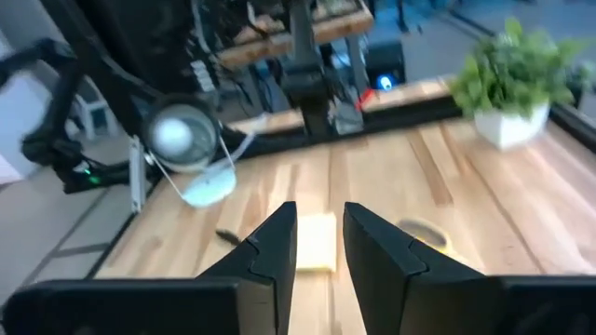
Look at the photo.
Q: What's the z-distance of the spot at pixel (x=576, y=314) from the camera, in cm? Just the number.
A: 3.6
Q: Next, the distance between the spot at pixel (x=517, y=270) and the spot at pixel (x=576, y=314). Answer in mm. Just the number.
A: 336
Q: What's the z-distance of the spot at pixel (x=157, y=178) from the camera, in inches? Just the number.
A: 26.1
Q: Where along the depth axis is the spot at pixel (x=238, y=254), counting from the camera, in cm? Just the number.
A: 6.7
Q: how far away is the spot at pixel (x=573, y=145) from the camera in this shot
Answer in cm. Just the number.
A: 41.0
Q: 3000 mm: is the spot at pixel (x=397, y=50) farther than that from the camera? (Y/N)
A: N
